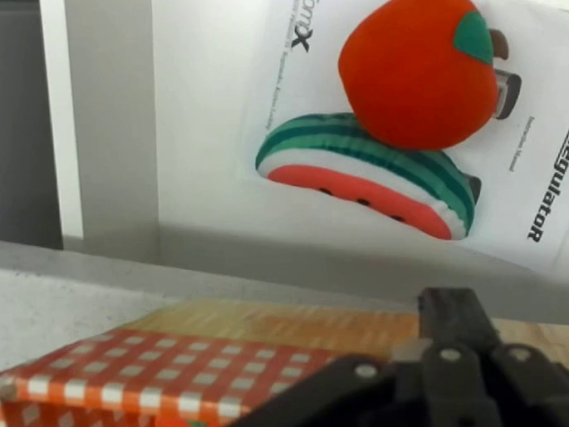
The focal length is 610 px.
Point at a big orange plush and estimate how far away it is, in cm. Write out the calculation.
Pixel: (418, 49)
Edges: (390, 0), (454, 144)
Apparent size = √((454 − 390)² + (144 − 0)²) = 158 px
Physical size ≈ 7.8 cm
Distance = focal length × physical size ÷ apparent size = 610 × 7.8 ÷ 158 = 30.1 cm
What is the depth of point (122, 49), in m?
0.36
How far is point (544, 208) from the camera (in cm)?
38.1
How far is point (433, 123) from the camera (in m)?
0.29
